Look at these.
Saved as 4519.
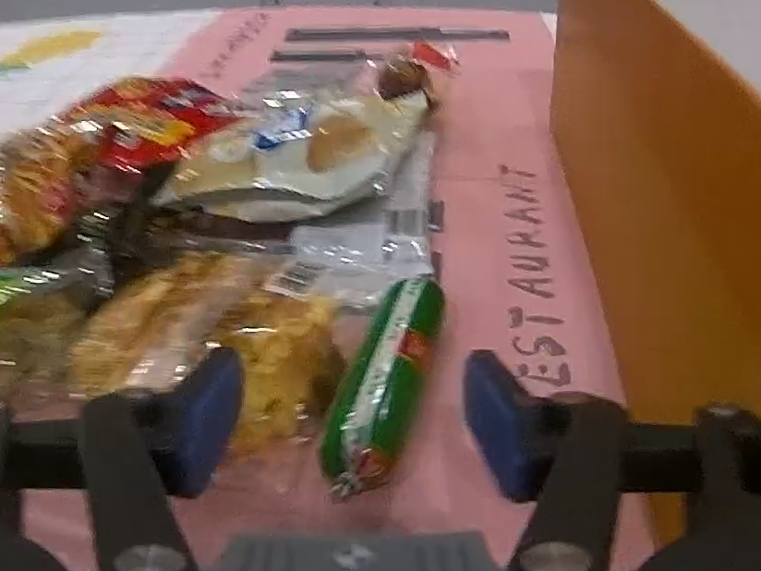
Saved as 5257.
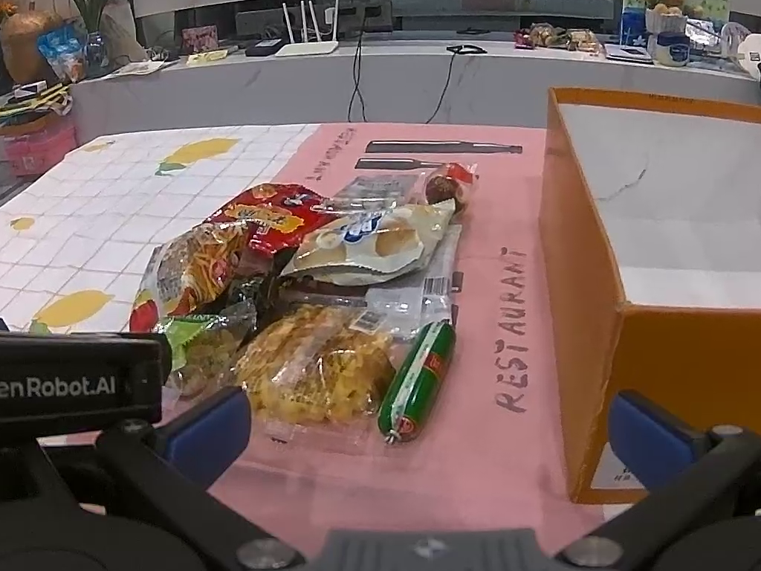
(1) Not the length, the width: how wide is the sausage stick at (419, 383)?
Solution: ~0.023 m.
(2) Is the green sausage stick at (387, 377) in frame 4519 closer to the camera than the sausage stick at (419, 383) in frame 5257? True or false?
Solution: True.
